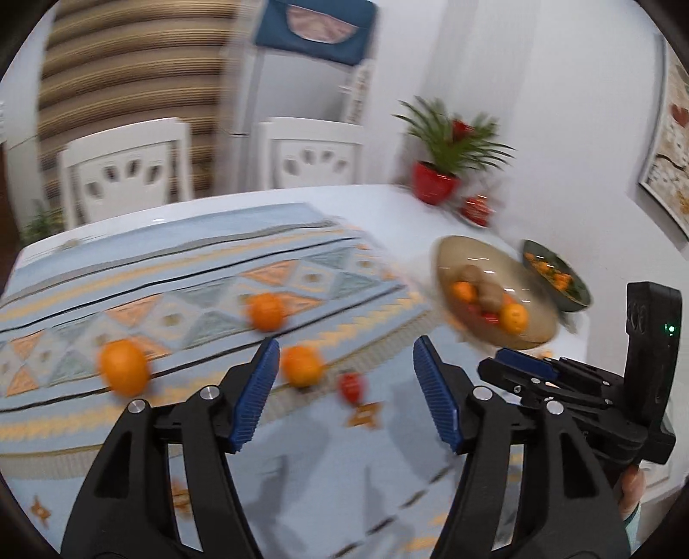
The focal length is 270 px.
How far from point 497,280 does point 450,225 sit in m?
0.28

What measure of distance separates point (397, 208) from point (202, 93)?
1.46 m

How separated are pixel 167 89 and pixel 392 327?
5.747 ft

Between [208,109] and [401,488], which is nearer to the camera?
[401,488]

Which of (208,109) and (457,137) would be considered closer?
(457,137)

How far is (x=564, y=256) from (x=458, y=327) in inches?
22.65

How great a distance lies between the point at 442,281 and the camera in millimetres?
371

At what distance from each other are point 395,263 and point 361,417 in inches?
11.33

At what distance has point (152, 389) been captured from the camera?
197mm

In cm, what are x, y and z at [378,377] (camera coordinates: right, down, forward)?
(3.8, 11.5, 28.4)

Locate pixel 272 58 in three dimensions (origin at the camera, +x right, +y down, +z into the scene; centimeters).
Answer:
(-29.6, -89.7, 79.1)

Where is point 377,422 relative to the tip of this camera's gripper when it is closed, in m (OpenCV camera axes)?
(0.033, 0.115, 0.109)

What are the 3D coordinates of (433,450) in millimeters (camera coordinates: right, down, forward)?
(92, 181, 221)

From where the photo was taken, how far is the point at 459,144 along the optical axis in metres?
0.66

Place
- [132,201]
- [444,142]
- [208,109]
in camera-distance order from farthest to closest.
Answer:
[208,109] → [444,142] → [132,201]

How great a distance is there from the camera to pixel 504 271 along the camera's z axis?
19.40 inches

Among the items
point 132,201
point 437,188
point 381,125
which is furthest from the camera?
point 381,125

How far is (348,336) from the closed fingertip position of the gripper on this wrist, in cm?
19.3

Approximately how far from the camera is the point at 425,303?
398 mm

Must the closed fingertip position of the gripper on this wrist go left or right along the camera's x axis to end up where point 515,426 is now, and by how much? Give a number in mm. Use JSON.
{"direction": "right", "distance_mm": 51}

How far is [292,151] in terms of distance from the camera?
0.69 m

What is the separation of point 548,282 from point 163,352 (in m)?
0.70

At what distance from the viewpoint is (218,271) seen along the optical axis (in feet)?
1.12

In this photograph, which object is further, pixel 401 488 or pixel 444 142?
pixel 444 142

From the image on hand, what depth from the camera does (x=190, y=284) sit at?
0.31 m

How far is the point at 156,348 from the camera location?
23.1cm

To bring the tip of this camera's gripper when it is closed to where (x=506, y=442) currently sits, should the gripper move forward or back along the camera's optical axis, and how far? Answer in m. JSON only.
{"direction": "back", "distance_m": 0.080}
